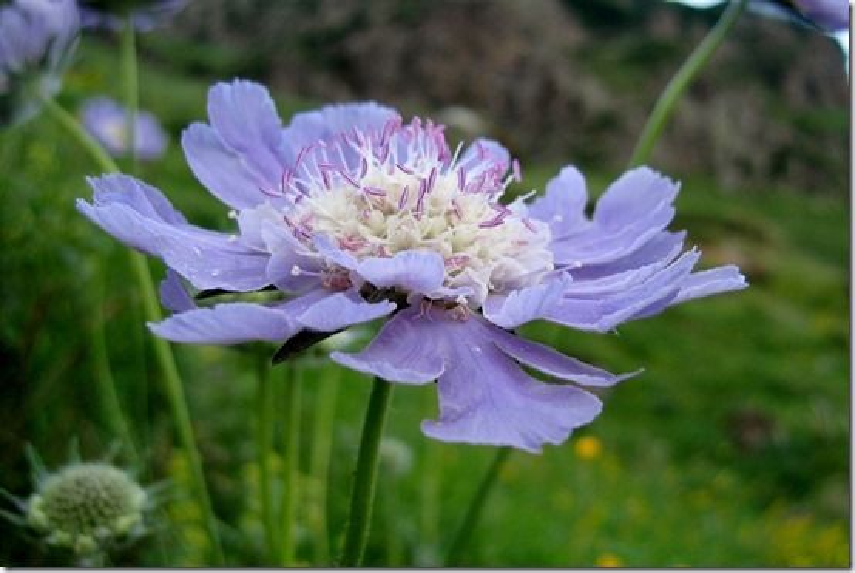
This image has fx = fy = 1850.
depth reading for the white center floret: 20 cm.
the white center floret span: 3 cm.
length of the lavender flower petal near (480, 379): 3 cm.
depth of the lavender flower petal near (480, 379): 18 cm.
